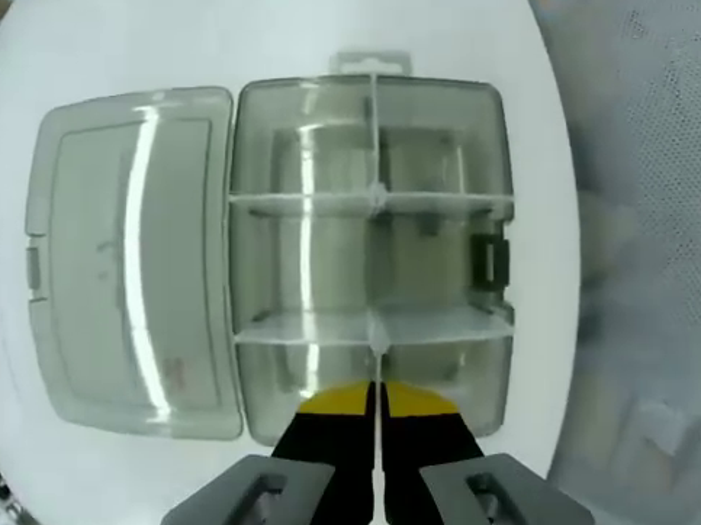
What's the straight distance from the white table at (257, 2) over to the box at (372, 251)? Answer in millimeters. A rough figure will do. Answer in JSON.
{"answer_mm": 200}
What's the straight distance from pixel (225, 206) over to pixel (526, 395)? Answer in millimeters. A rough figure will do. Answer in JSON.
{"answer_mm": 206}
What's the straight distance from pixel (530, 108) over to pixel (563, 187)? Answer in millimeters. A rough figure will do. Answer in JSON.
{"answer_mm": 57}
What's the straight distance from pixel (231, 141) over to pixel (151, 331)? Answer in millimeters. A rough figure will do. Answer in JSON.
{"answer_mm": 94}
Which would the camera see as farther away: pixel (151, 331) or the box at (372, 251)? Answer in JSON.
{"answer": "box at (372, 251)"}
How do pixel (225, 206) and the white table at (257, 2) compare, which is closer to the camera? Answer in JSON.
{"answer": "pixel (225, 206)"}
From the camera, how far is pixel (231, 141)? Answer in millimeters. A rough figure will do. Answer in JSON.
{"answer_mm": 118}
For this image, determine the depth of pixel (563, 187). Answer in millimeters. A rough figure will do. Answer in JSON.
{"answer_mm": 160}
